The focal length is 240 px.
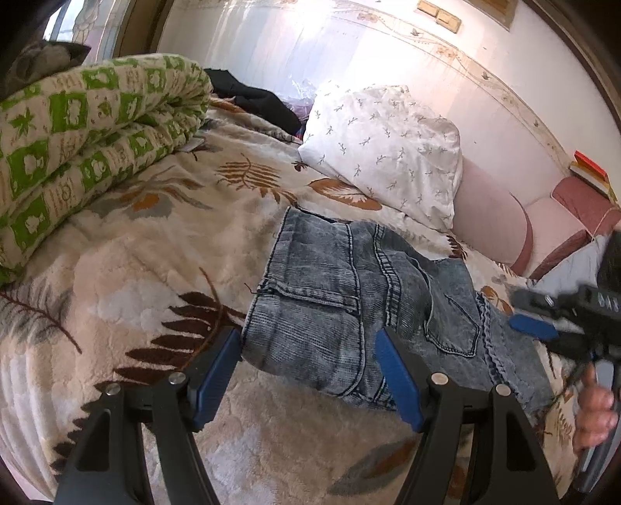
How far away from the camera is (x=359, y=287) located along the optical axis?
0.166 meters

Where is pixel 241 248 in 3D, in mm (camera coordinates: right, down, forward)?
(-62, -18, 221)

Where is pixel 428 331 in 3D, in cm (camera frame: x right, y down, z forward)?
(10.2, 5.4, 17.6)

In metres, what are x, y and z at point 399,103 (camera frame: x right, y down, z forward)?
(0.228, -0.403, 0.452)

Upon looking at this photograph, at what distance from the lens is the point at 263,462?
0.100 meters

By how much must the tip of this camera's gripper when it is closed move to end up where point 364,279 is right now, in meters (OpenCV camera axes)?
(0.043, -0.026, 0.044)

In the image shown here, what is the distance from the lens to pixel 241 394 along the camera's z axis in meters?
0.128

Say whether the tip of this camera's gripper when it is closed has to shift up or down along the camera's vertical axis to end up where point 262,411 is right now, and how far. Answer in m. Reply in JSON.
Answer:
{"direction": "down", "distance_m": 0.053}

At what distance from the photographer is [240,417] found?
116 mm

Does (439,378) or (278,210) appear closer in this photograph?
(439,378)

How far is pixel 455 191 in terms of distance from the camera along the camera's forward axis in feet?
1.616

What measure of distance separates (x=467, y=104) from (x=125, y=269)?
1009 mm

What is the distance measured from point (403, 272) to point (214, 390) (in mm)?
169

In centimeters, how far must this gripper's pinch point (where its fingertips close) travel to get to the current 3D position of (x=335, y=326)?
1.7

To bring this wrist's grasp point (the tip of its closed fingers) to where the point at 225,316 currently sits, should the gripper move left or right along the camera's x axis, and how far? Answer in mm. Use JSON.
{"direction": "left", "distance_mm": 59}

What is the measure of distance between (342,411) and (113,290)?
0.583ft

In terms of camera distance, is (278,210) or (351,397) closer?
(351,397)

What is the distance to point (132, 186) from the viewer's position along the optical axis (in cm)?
22.4

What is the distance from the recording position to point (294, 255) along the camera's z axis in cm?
17.7

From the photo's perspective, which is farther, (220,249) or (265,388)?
(220,249)

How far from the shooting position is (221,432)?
0.105 m

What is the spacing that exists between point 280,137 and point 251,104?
118 mm

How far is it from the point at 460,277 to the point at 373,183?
0.831 feet

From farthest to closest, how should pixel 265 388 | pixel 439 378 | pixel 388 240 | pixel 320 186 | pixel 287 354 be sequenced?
1. pixel 320 186
2. pixel 388 240
3. pixel 265 388
4. pixel 287 354
5. pixel 439 378

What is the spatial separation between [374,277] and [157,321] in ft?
0.526

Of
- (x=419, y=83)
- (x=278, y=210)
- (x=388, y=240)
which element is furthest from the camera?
(x=419, y=83)

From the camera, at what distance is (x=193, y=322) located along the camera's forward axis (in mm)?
149
